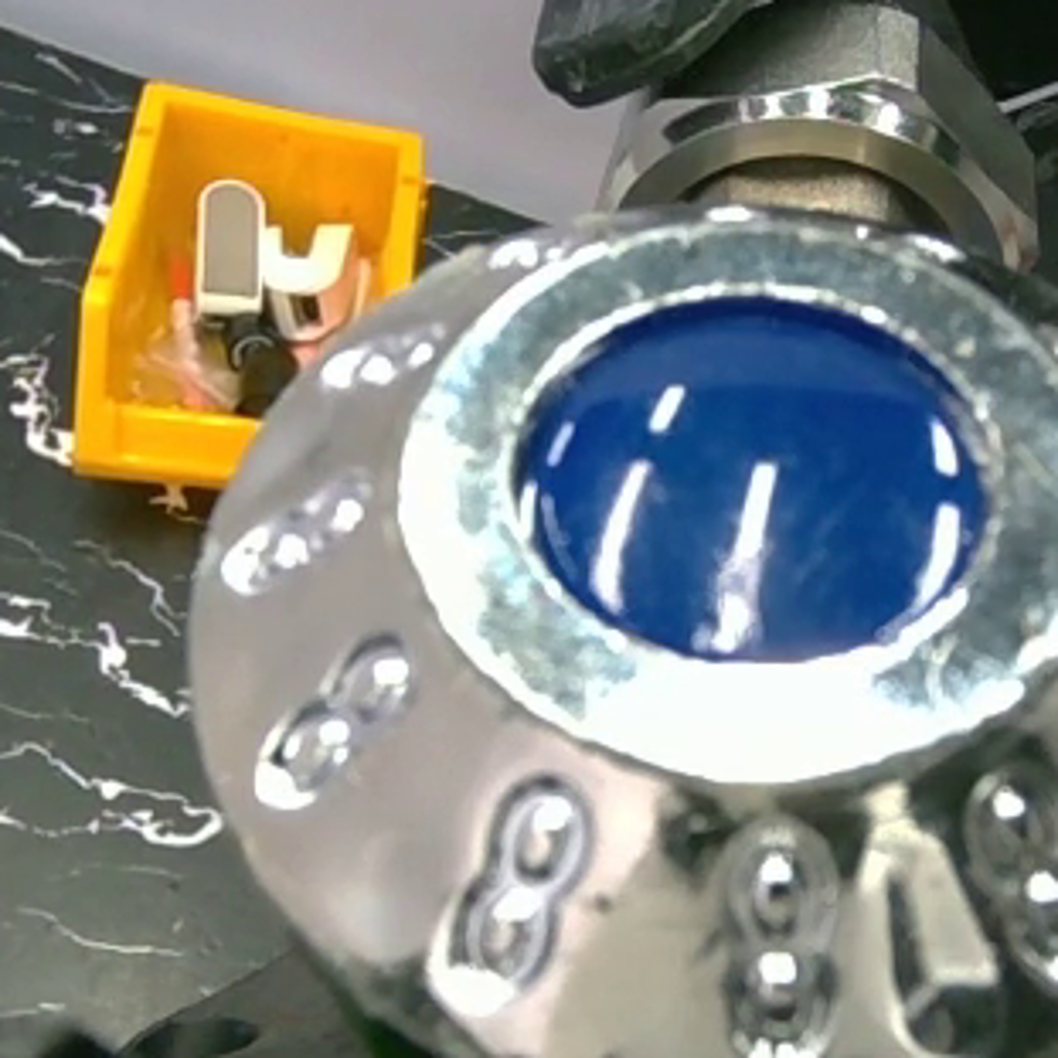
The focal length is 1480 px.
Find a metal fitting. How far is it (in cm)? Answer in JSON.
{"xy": [828, 117], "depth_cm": 12.2}
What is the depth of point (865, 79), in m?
0.12
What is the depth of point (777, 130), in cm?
12.2
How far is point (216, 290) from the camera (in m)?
0.63
